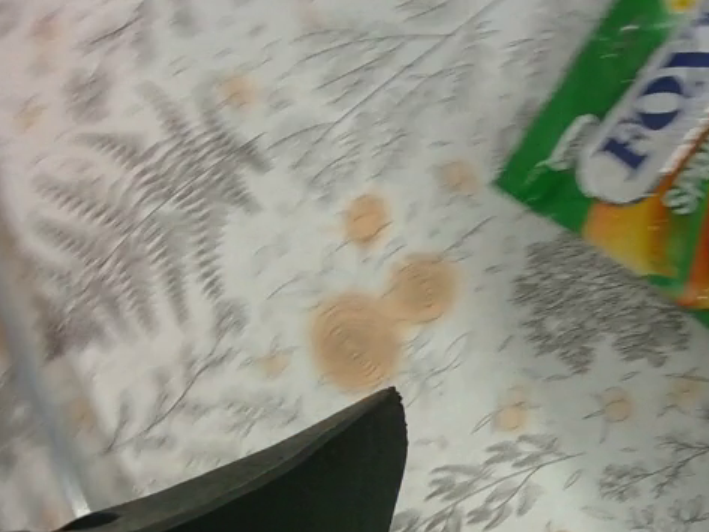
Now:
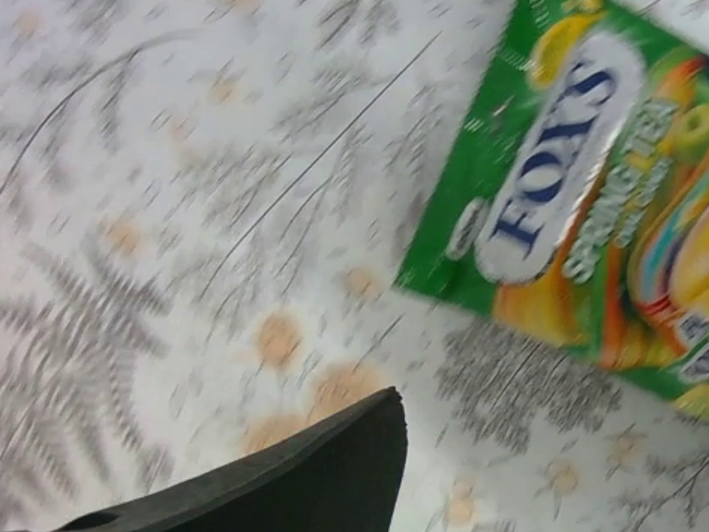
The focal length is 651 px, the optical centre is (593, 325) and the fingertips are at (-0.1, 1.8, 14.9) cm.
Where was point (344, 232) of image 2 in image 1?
[449, 124]
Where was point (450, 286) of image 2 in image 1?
[545, 196]
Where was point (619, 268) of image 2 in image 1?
out of view
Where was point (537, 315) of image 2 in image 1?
[627, 240]
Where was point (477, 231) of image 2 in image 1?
[583, 145]
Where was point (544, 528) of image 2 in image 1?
[588, 450]
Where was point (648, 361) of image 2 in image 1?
out of view
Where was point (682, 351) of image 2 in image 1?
out of view
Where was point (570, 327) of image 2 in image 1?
[657, 258]
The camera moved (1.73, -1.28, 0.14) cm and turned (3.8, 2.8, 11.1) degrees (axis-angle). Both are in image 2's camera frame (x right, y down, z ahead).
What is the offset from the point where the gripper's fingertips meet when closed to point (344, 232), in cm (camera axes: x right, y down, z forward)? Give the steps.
In image 1: (449, 124)
Lens distortion: small
Without the rotation = (449, 124) rotated by (-3.8, -2.8, -11.1) degrees = (386, 202)
Shift in x = 386 − 344 = 42 px
Pixels from centre = 386 − 593 = -207 px
Depth = (focal length × move right − pixels from centre × move ahead) / shift = (651 × 1.73 − (-207) × 0.14) / 42 = (1126.23 − (-28.98)) / 42 = 1155.21 / 42 = 27.5 cm
Right of the camera = (x − centre x) × depth / focal length = (344 − 593) × 27.5 / 651 = -10.5 cm
Down from the camera = (y − centre y) × depth / focal length = (232 − 325) × 27.5 / 651 = -3.9 cm
From the fingertips = (right, down, depth) − fingertips = (-10.5, -3.9, 27.5) − (-0.1, 1.8, 14.9) = (-10.4, -5.7, 12.6) cm
Would closing now pinch that exact spot? no
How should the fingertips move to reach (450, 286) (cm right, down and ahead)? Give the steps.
In image 1: (545, 196)
Lens distortion: small
Without the rotation = (545, 196) rotated by (-3.8, -2.8, -11.1) degrees = (494, 254)
Shift in x = 494 − 450 = 44 px
Pixels from centre = 494 − 593 = -99 px
Depth = (focal length × move right − pixels from centre × move ahead) / shift = (651 × 1.73 − (-99) × 0.14) / 44 = (1126.23 − (-13.86)) / 44 = 1140.09 / 44 = 25.9 cm
Right of the camera = (x − centre x) × depth / focal length = (450 − 593) × 25.9 / 651 = -5.7 cm
Down from the camera = (y − centre y) × depth / focal length = (286 − 325) × 25.9 / 651 = -1.6 cm
From the fingertips = (right, down, depth) − fingertips = (-5.7, -1.6, 25.9) − (-0.1, 1.8, 14.9) = (-5.6, -3.4, 11.0) cm
Would closing now pinch that exact spot? no
